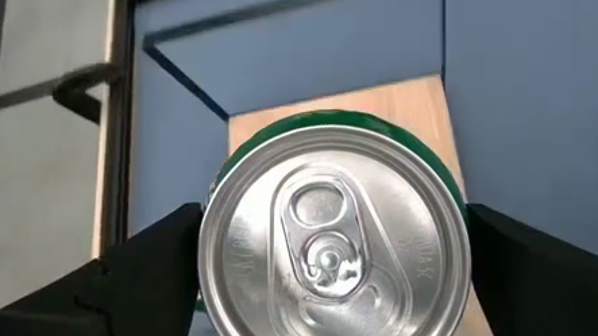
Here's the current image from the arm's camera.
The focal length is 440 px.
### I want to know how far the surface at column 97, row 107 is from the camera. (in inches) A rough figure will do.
The surface at column 97, row 107 sits about 20 in away.

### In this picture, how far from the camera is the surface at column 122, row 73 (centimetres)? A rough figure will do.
The camera is 50 cm from the surface at column 122, row 73.

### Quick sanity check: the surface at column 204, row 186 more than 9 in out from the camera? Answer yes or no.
Yes.

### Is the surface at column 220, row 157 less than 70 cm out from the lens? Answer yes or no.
Yes.

